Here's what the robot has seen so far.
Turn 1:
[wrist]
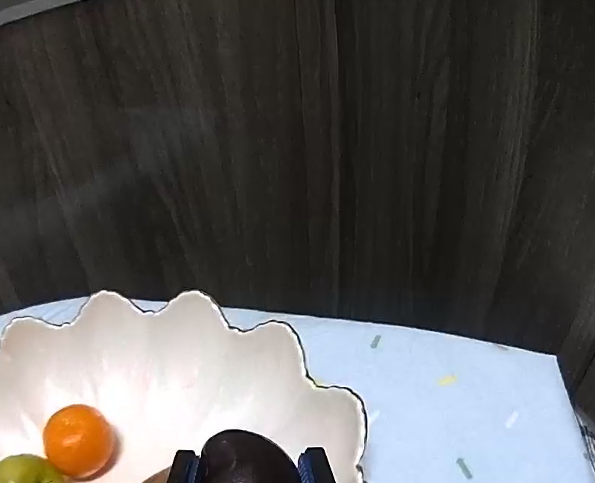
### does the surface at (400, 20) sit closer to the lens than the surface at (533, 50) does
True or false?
false

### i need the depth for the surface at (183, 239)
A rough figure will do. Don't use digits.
fifty-three centimetres

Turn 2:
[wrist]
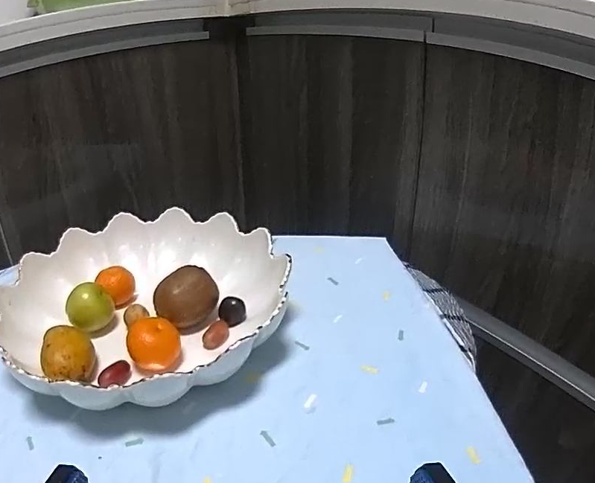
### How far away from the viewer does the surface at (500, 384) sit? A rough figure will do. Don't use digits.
fifty-four centimetres

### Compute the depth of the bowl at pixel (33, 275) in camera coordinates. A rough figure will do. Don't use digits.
forty-two centimetres

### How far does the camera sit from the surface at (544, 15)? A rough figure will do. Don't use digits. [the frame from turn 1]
twenty-six centimetres

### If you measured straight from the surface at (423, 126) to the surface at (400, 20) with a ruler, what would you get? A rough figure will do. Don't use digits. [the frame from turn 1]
eleven centimetres

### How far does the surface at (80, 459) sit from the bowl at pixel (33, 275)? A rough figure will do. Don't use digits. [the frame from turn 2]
twenty-two centimetres

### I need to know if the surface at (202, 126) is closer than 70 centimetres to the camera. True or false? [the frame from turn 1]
true

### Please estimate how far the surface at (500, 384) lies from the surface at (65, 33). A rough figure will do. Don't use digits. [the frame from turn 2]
seventy-six centimetres

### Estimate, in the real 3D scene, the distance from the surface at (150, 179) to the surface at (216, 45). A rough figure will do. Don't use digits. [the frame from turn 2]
twenty-six centimetres

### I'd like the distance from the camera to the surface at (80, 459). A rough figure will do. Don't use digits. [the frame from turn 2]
twenty-eight centimetres

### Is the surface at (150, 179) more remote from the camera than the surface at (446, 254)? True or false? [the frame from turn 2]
true

